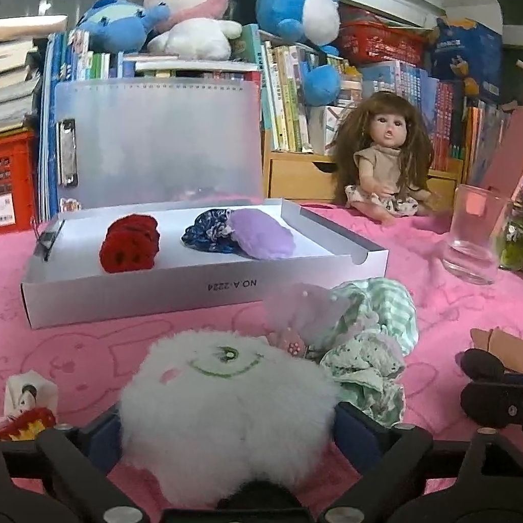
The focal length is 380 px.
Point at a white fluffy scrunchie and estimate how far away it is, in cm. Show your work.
Location: (228, 406)
Edges: (120, 416), (331, 424)
Size in the image = √((331 - 120)² + (424 - 416)²) = 211 px
Actual size ≈ 7.4 cm
Distance = focal length × actual size / size in the image = 380 × 7.4 / 211 = 13.3 cm
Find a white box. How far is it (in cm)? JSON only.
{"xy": [187, 295], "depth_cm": 27.0}
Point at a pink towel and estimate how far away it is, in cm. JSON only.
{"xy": [466, 300], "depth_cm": 31.1}
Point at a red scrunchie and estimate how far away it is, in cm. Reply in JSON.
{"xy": [129, 243], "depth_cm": 30.0}
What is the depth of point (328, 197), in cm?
65.7
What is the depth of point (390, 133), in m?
0.549
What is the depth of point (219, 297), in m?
0.279
